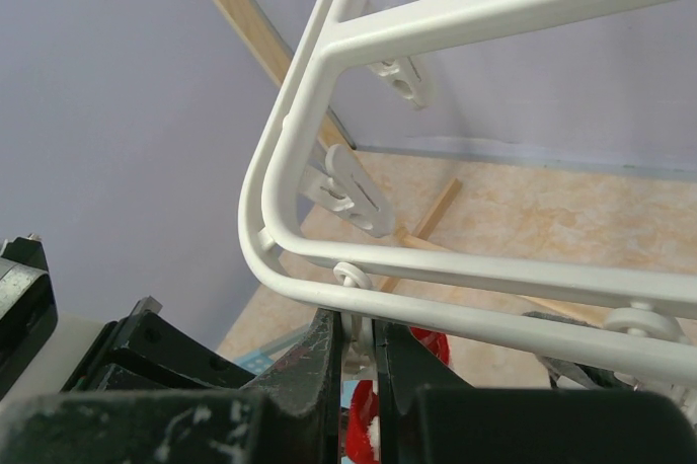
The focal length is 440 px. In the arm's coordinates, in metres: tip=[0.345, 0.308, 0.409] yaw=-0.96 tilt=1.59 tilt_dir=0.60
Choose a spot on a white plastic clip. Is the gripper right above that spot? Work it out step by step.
White plastic clip: pixel (344, 191)
Spot straight below the gripper: (367, 306)
Error right in the image ≈ -0.009 m
Error up in the image ≈ 0.057 m
Image right, in the arm's axes = (cos(yaw), sin(yaw)) = (cos(-0.96), sin(-0.96)) = (0.574, -0.819)
Image up, in the arm's axes = (-sin(yaw), cos(yaw)) = (0.819, 0.574)
Move = error right * image right + error up * image up = -0.009 * (0.574, -0.819) + 0.057 * (0.819, 0.574) = (0.042, 0.040) m
Target = tip + move = (0.345, 0.308) + (0.042, 0.040) = (0.387, 0.348) m
Distance to move = sqrt(0.042^2 + 0.040^2) = 0.058 m
Lined up (within 0.02 m)? 0.058 >= 0.02, so no
